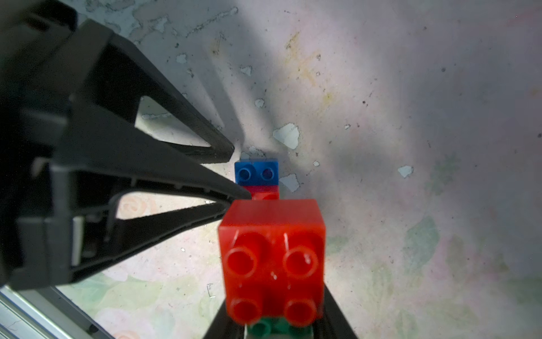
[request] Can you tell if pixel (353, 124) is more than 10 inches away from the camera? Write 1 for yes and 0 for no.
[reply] 0
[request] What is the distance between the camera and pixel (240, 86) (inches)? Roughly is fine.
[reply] 6 inches
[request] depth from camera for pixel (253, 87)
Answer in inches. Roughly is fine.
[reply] 6 inches
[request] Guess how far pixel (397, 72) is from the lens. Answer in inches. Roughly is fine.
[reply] 6 inches
